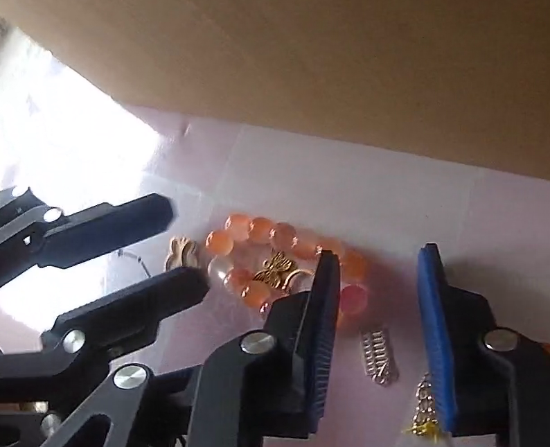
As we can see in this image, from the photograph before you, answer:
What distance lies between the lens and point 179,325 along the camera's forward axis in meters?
0.168

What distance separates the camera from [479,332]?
0.082 metres

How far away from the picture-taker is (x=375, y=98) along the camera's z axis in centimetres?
10.8

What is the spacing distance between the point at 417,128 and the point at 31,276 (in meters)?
0.228

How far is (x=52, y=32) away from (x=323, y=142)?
129 mm

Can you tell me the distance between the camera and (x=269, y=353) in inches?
3.32

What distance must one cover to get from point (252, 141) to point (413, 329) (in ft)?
0.319

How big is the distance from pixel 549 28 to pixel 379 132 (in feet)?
0.255

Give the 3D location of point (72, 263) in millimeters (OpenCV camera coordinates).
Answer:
(-79, 18, 153)

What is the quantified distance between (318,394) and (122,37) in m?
0.126

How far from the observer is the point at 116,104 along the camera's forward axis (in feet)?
0.755

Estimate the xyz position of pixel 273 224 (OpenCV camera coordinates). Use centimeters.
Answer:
(0.0, 0.0, 15.0)

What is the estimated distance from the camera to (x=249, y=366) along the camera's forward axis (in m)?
0.081

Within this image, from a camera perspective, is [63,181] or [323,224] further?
[63,181]

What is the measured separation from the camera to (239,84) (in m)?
0.135

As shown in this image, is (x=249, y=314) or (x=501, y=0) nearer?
(x=501, y=0)

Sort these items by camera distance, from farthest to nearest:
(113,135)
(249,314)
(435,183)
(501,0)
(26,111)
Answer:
(26,111)
(113,135)
(249,314)
(435,183)
(501,0)

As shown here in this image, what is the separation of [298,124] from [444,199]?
0.193 ft

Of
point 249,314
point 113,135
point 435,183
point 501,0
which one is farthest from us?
point 113,135

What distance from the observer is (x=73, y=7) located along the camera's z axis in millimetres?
122

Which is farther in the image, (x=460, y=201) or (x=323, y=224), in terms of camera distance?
(x=323, y=224)

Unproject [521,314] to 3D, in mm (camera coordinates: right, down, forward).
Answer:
(71, 30, 109)

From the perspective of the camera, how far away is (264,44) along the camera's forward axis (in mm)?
102
